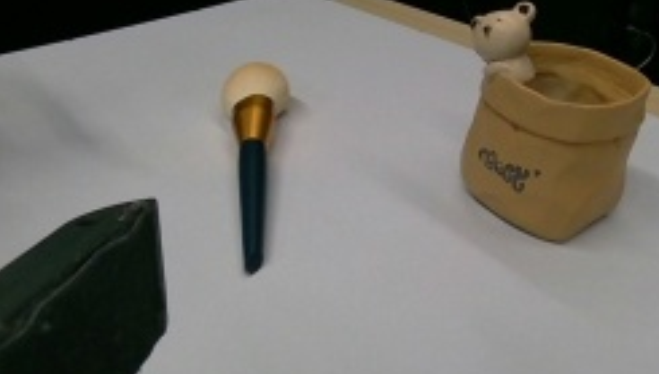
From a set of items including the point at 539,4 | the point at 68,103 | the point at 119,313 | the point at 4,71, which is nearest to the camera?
the point at 119,313

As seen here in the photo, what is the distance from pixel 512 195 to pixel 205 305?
0.504 ft

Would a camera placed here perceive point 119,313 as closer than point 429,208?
Yes

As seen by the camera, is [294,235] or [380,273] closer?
[380,273]

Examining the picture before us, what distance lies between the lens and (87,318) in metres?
0.066

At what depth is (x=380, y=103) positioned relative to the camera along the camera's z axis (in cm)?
42.2

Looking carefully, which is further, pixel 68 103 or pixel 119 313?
pixel 68 103

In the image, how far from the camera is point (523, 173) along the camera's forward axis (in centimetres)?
27.3

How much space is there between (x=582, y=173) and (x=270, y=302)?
0.503 feet

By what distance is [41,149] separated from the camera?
15.47 inches

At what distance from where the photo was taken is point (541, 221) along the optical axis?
0.279 meters

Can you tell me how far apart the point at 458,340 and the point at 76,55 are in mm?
435

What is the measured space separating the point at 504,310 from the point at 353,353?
68 mm

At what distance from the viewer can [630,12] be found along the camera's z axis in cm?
154.0

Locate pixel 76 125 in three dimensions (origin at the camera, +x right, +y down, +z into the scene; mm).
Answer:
(-172, -43, 419)

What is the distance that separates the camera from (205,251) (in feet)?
0.972

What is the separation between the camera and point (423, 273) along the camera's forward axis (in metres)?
0.271

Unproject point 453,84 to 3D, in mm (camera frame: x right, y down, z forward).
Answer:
(95, -79, 441)

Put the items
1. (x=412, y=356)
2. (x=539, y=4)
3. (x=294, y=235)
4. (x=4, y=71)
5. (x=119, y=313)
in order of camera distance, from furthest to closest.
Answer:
(x=539, y=4) → (x=4, y=71) → (x=294, y=235) → (x=412, y=356) → (x=119, y=313)

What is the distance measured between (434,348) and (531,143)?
0.103m

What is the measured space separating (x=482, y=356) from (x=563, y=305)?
0.048 metres

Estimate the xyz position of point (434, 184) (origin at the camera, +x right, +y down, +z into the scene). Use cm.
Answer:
(6.1, -0.2, 33.2)

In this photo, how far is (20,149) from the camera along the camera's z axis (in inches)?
15.52
